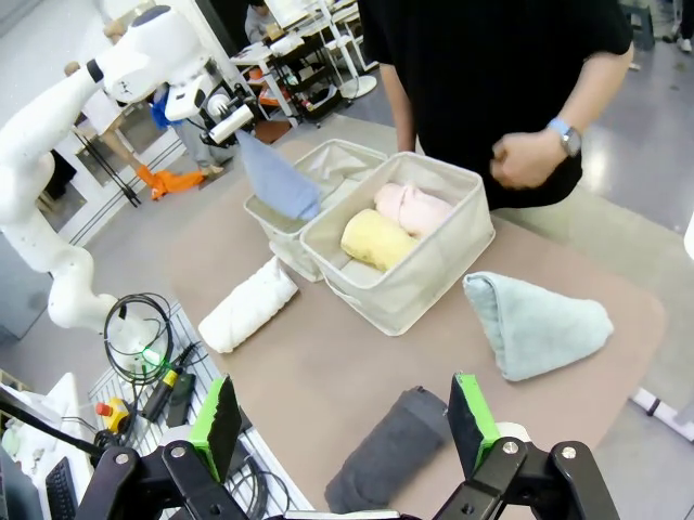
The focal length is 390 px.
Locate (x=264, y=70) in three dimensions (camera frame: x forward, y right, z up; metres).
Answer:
(2.928, -0.691, 1.636)

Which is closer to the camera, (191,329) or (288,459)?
(288,459)

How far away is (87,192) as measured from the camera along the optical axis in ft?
11.735

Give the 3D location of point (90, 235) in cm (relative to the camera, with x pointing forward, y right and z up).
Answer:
(377.4, -289.8, 37.2)

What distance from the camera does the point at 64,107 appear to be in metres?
0.526

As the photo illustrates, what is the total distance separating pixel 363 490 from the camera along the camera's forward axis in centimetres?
44.5

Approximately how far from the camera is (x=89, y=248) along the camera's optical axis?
12.478ft

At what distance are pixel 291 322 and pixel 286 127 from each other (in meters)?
3.011

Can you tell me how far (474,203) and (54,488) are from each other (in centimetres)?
129.9

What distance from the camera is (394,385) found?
0.600m

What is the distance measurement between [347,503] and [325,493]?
0.151 ft

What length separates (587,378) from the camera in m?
0.481

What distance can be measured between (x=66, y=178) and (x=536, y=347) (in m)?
4.446

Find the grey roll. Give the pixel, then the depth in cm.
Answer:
(390, 449), 46.7 cm

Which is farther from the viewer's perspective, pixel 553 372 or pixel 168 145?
pixel 168 145

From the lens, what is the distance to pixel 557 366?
0.498 metres

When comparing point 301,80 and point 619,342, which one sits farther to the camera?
point 301,80

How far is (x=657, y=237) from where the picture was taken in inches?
55.75

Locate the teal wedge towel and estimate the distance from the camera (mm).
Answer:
(537, 326), 451 mm
